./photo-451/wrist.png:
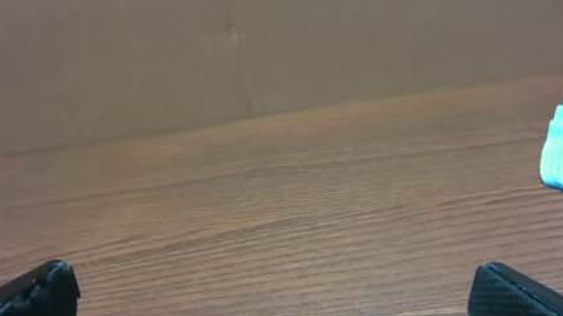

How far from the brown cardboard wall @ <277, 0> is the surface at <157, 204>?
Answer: About 30.2 centimetres, straight-line.
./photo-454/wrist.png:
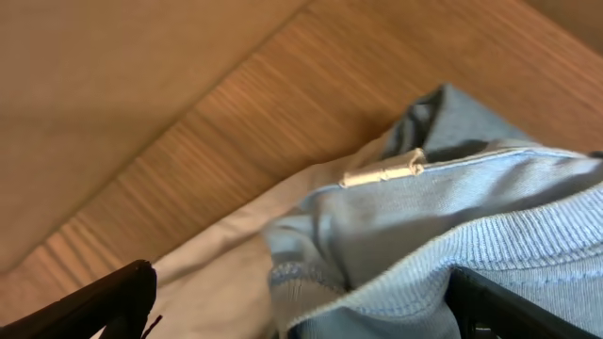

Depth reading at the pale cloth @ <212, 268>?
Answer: It's 18.0 centimetres away.
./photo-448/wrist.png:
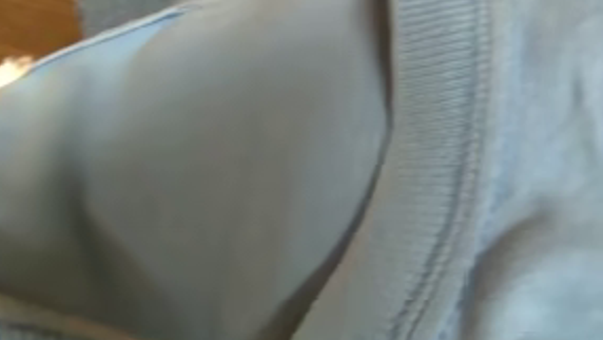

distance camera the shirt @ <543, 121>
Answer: The shirt @ <543, 121> sits about 10.9 centimetres away.
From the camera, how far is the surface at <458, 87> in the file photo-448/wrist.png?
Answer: 11.4 centimetres from the camera.
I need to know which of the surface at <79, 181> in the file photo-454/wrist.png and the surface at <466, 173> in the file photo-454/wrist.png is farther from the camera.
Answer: The more distant is the surface at <79, 181> in the file photo-454/wrist.png.
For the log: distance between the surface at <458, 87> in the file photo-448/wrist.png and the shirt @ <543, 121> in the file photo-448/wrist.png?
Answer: About 1.5 centimetres, straight-line.
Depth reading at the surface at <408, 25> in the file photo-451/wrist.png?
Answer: That's 55.9 centimetres.
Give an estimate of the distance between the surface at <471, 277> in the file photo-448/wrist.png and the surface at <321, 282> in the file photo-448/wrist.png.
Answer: I get 2.5 centimetres.
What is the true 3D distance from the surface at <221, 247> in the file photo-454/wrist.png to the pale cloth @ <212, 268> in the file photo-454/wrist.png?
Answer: It's about 1.8 centimetres.
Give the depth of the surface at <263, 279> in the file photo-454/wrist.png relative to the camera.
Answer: Approximately 17.0 centimetres.
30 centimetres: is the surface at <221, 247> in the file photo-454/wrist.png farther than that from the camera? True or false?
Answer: False.
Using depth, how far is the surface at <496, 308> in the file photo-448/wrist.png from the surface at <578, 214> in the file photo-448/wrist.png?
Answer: Estimated: 2.0 centimetres.
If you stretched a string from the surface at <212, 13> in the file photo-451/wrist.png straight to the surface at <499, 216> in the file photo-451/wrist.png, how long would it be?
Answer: Roughly 42.1 centimetres in a straight line.
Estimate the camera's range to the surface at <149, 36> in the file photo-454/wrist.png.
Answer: Roughly 16.2 centimetres from the viewpoint.
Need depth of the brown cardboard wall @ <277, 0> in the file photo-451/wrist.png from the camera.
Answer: Maybe 55.1 centimetres.
